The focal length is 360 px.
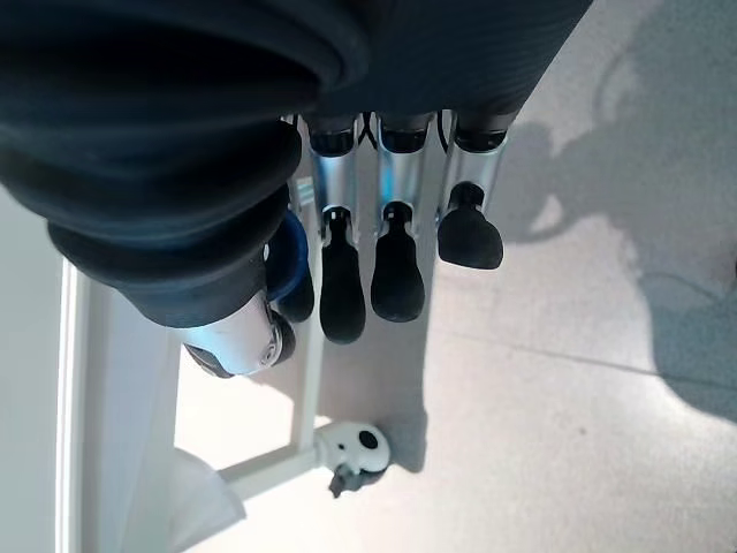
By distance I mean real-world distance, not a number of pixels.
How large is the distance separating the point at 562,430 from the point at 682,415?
141 millimetres

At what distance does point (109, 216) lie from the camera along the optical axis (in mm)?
61

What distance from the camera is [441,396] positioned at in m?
0.672

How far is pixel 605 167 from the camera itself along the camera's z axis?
481 mm

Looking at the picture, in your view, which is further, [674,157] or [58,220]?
[674,157]

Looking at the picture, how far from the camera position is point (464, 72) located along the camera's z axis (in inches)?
3.19

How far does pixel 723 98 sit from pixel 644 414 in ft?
1.245

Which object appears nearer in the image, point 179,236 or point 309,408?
point 179,236

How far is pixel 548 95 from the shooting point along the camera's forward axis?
525 mm

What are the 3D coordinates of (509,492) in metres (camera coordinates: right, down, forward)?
(0.255, 0.319, 0.589)

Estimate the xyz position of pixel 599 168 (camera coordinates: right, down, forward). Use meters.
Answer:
(0.330, -0.167, 0.486)

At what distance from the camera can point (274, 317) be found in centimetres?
13.9

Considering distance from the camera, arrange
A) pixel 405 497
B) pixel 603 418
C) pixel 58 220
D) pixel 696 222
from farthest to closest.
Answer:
pixel 405 497 → pixel 603 418 → pixel 696 222 → pixel 58 220

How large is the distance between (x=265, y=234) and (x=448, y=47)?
0.181 ft

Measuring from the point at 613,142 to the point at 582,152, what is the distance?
36mm

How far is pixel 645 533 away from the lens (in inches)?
18.34

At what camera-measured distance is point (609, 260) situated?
1.584 ft

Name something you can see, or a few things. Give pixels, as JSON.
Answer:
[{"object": "castor", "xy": [356, 448]}]
